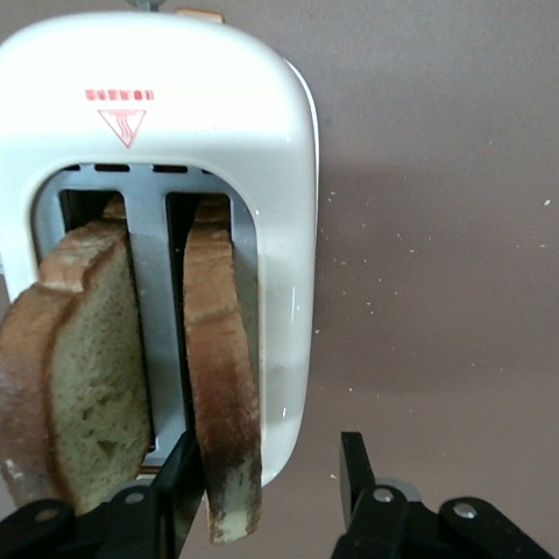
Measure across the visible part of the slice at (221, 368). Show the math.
Real span ~ 1.8 cm
Endpoints: (190, 372), (250, 365)
Span in pixels = sqrt((250 - 190)**2 + (372 - 365)**2) = 60 px
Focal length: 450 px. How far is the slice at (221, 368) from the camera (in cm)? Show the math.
Depth = focal length * real span / span in pixels = 450 * 1.8 / 60 = 13.5 cm
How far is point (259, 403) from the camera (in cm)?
20.1
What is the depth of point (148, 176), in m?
0.168
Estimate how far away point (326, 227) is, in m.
0.338
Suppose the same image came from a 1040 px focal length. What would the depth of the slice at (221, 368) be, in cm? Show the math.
Depth = focal length * real span / span in pixels = 1040 * 1.8 / 60 = 31.2 cm
